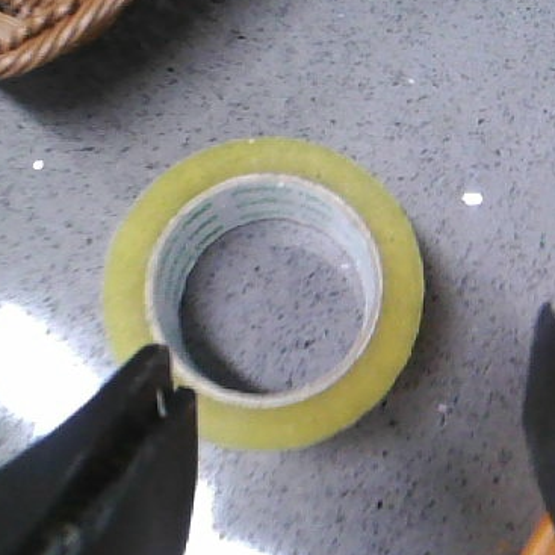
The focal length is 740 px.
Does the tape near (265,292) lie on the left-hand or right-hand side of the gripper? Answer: left
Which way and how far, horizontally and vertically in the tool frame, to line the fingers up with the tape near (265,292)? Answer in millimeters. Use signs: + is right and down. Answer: [-36, 76]
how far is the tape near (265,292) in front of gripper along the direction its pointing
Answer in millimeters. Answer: 173
